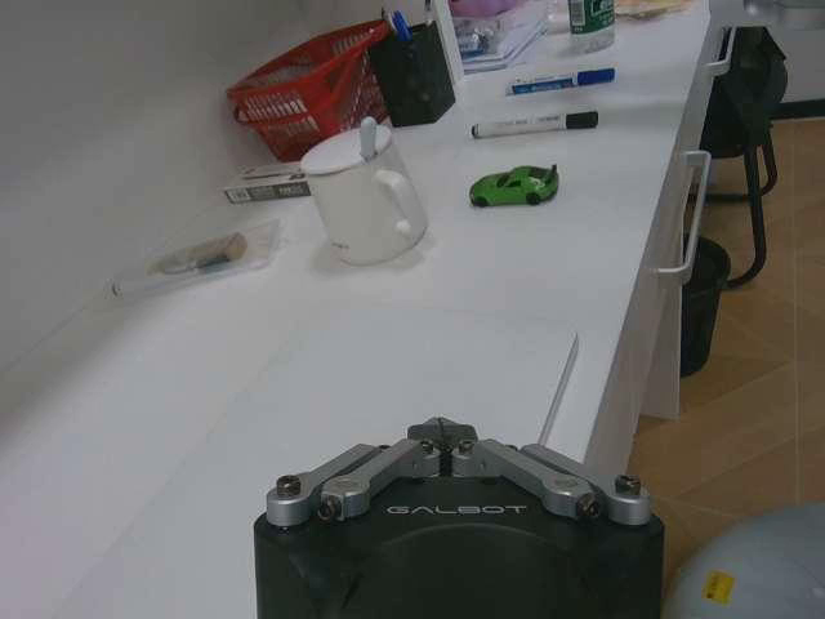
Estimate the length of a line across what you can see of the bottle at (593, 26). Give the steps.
Actual span ≈ 5.7 cm
Endpoints: (570, 26), (612, 26)
Span in pixels = 612 - 570 = 42 px
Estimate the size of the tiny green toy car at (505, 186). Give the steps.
Actual span ≈ 8.0 cm
Endpoints: (470, 188), (557, 184)
Span in pixels = sqrt((557 - 470)^2 + (188 - 184)^2) = 87 px
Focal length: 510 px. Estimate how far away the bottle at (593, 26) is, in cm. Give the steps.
Depth = focal length * actual span / span in pixels = 510 * 5.7 / 42 = 69.2 cm
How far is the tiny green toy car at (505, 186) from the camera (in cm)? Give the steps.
Depth = focal length * actual span / span in pixels = 510 * 8.0 / 87 = 46.9 cm
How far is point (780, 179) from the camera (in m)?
1.720
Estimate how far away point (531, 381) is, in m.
0.293
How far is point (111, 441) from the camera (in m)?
0.381
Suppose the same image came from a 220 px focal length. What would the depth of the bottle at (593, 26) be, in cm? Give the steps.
Depth = focal length * actual span / span in pixels = 220 * 5.7 / 42 = 29.9 cm
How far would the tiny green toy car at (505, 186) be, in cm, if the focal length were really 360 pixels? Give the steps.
Depth = focal length * actual span / span in pixels = 360 * 8.0 / 87 = 33.1 cm
